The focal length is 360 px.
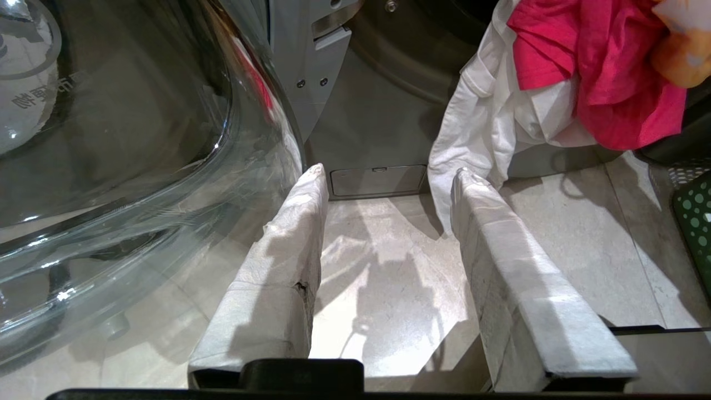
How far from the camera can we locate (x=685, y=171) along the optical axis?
0.763 meters

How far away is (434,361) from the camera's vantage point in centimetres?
63.8

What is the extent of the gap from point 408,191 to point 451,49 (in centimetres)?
39.9

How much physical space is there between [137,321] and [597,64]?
0.782 m

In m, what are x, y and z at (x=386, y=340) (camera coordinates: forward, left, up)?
(0.651, -0.058, -0.244)

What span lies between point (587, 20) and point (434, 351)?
1.828 feet

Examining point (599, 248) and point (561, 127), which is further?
point (599, 248)

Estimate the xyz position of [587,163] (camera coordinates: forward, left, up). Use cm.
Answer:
(73.7, -48.3, 8.7)

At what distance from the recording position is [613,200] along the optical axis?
74.4cm

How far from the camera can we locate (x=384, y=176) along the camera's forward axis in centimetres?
60.5

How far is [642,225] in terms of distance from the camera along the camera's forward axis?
0.725m

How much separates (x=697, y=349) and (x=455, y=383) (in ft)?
1.115

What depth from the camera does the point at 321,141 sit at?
459 mm

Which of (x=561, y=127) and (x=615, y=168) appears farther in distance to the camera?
(x=615, y=168)

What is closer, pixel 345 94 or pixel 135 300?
pixel 345 94

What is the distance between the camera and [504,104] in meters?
0.316

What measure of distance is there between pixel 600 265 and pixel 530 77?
1.925ft

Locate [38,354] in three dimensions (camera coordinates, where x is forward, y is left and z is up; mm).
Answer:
(647, 570, -269)

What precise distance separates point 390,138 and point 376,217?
0.284 m

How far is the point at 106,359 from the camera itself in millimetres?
646

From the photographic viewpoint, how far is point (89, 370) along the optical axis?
639 millimetres
